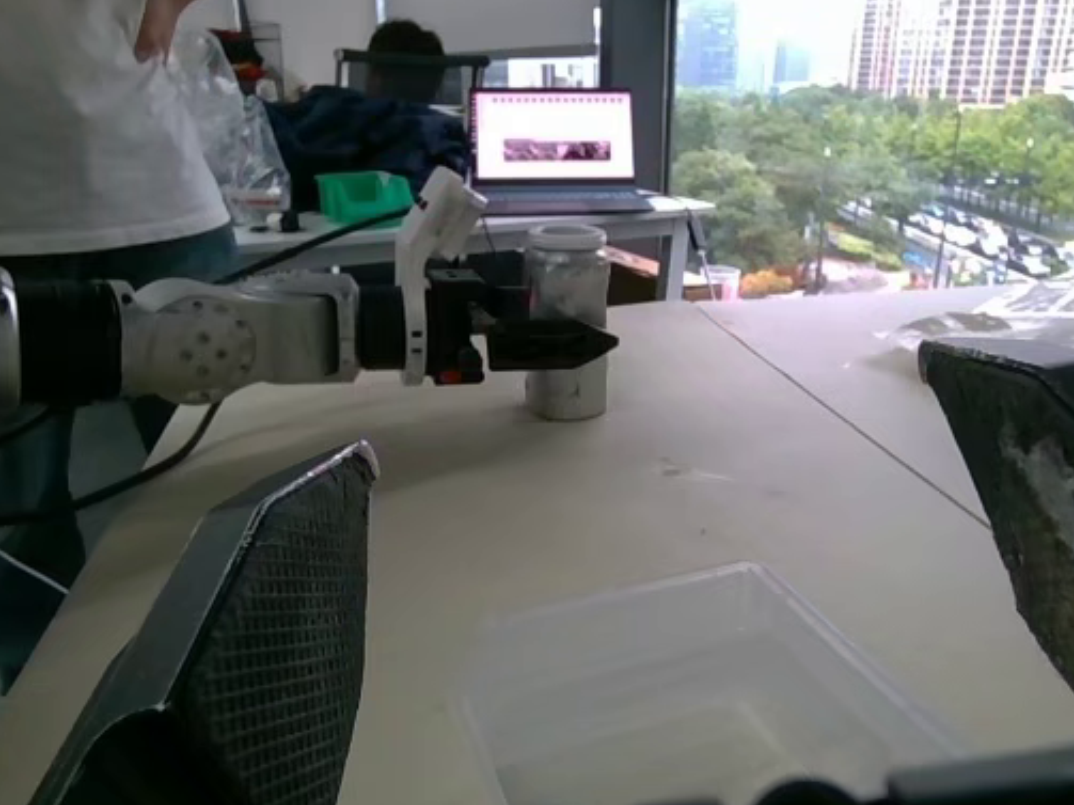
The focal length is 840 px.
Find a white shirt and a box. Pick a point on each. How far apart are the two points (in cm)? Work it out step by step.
White shirt: at (69, 48), depth: about 100.8 cm
Box: at (699, 697), depth: about 26.7 cm
Gap in the image plane: about 83.5 cm
Depth gap = 100.8 - 26.7 = 74.1 cm
Distance = sqrt(gap in the image plane^2 + depth gap^2) = sqrt(83.5^2 + 74.1^2) = 111.6 cm
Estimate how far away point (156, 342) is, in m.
0.395
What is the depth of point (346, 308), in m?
0.430
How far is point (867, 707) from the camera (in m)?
0.263
